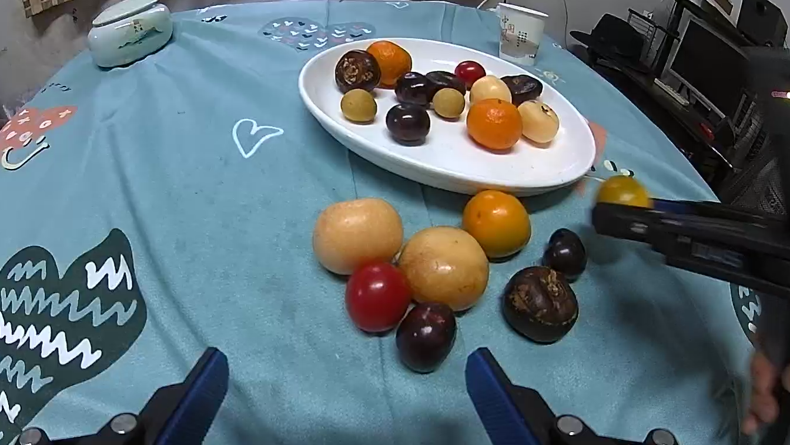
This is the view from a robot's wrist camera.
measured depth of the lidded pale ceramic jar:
14.3 inches
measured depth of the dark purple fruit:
5.8 inches
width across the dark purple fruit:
1.0 inches
